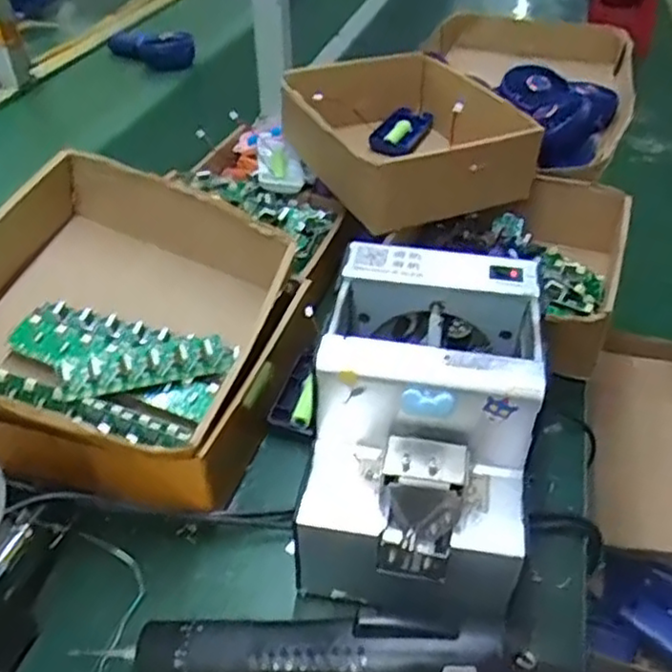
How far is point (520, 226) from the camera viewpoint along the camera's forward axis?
0.702 m

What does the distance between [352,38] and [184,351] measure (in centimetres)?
96.1

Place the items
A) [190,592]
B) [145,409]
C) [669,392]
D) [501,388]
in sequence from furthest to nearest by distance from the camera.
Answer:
[669,392] → [145,409] → [190,592] → [501,388]

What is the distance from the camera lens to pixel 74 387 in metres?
0.458

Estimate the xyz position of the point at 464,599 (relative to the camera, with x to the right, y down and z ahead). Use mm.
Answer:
(72, 147, 385)

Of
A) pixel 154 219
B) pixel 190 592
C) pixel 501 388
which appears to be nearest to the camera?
pixel 501 388

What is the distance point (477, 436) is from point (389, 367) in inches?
2.49

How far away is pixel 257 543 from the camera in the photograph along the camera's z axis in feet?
1.471

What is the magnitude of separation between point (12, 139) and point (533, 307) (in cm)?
102.5

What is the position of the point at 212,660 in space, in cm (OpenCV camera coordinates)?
(-6.4, 16.8, 35.8)

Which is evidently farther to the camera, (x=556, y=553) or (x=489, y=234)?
(x=489, y=234)

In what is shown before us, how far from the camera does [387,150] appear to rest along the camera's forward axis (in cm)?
69.3

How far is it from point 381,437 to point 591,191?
1.333ft

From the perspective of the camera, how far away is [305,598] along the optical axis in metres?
0.420

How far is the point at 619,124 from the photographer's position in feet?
2.791

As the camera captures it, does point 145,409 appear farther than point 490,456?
Yes

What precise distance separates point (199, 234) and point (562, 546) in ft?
1.161

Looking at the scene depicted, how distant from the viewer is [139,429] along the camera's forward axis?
1.504 feet

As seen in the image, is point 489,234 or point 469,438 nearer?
point 469,438

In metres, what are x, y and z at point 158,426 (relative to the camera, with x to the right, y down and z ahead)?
(-0.118, 0.060, 0.460)

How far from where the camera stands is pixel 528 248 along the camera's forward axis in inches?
26.72

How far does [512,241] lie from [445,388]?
1.219ft

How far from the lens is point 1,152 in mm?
1116
